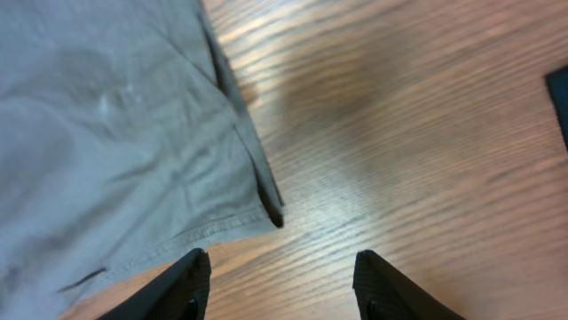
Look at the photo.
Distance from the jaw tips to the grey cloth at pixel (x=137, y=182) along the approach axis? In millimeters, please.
~134 mm
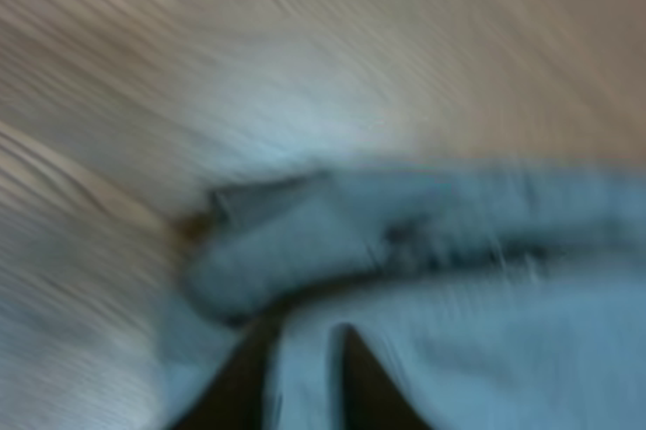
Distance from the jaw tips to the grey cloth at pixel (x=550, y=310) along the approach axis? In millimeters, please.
~171 mm
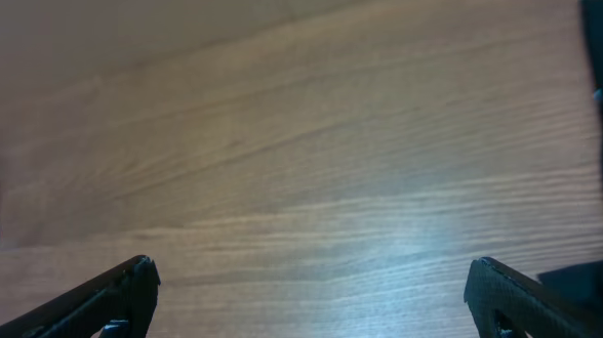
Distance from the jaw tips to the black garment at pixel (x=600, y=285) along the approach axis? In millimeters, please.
~144 mm
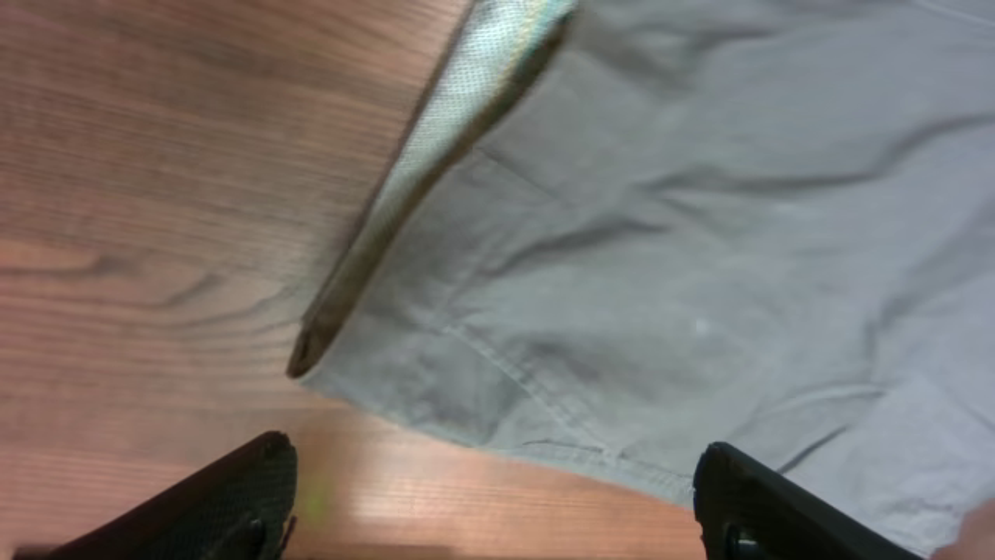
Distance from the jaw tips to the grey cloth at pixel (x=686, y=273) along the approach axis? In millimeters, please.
~142 mm
